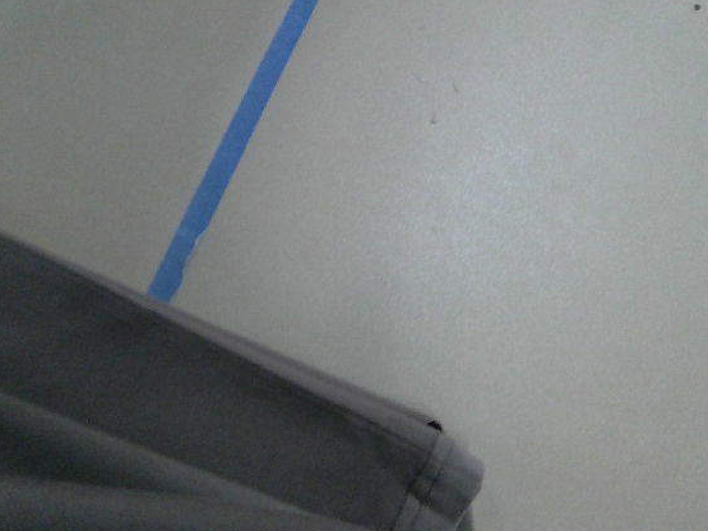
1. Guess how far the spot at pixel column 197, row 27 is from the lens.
It's roughly 25.0 centimeters from the lens.
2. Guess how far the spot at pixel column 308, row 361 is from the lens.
It's roughly 22.2 centimeters from the lens.
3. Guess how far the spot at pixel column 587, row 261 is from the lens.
It's roughly 26.3 centimeters from the lens.
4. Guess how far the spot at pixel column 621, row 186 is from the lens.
It's roughly 27.9 centimeters from the lens.
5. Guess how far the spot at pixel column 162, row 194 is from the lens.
It's roughly 22.7 centimeters from the lens.
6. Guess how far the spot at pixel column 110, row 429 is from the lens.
It's roughly 19.9 centimeters from the lens.
